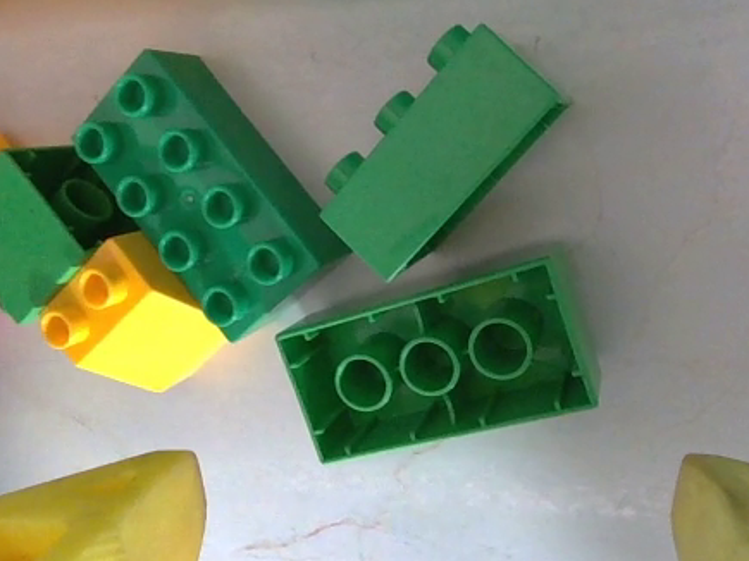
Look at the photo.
Input: Is it true or false that the yellow brick at pixel [126, 320] lies on the side of the green lego at pixel [455, 140] opposite the left?
(a) true (b) false
Output: (b) false
Input: If the yellow brick at pixel [126, 320] tows the green lego at pixel [455, 140] behind it, which way is the pair heading in the image, left or right?
(a) left (b) right
Output: (a) left
